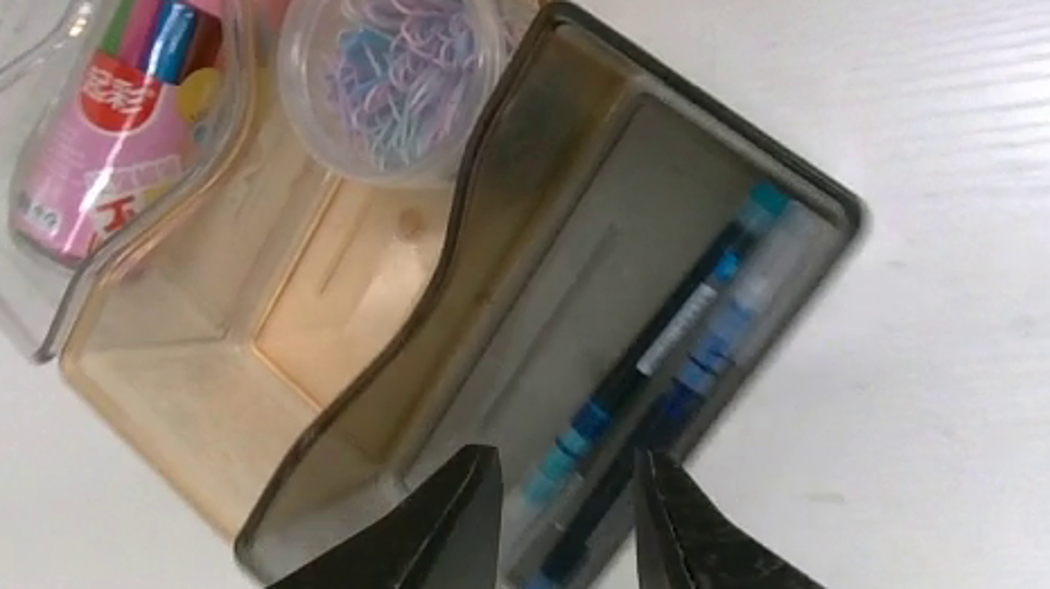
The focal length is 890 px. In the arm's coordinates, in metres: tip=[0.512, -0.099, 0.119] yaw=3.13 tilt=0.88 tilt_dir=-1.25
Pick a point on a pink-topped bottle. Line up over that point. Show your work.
Pink-topped bottle: pixel (118, 107)
Spot straight below the gripper: (710, 403)
Error right in the picture ≈ -0.167 m
Error up in the picture ≈ 0.087 m
Picture right, in the arm's axes = (cos(yaw), sin(yaw)) = (cos(3.13), sin(3.13)) = (-1.000, 0.012)
Picture up, in the arm's axes = (-sin(yaw), cos(yaw)) = (-0.012, -1.000)
Move = error right · picture right + error up · picture up = -0.167 · (-1.000, 0.012) + 0.087 · (-0.012, -1.000) = (0.166, -0.089) m
Goal = tip + move = (0.512, -0.099) + (0.166, -0.089) = (0.678, -0.188) m
Distance to move = √(0.166² + (-0.089)²) = 0.188 m
Already lined up (within 0.02 m)? 0.188 ≥ 0.02, so no
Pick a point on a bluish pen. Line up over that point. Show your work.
Bluish pen: pixel (707, 355)
Spot straight below the gripper: (710, 403)
Error right in the picture ≈ 0.001 m
Error up in the picture ≈ 0.014 m
Picture right, in the arm's axes = (cos(yaw), sin(yaw)) = (cos(3.13), sin(3.13)) = (-1.000, 0.012)
Picture up, in the arm's axes = (-sin(yaw), cos(yaw)) = (-0.012, -1.000)
Move = error right · picture right + error up · picture up = 0.001 · (-1.000, 0.012) + 0.014 · (-0.012, -1.000) = (-0.001, -0.014) m
Goal = tip + move = (0.512, -0.099) + (-0.001, -0.014) = (0.511, -0.113) m
Distance to move = √((-0.001)² + (-0.014)²) = 0.014 m
Already lined up (within 0.02 m)? 0.014 < 0.02, so yes
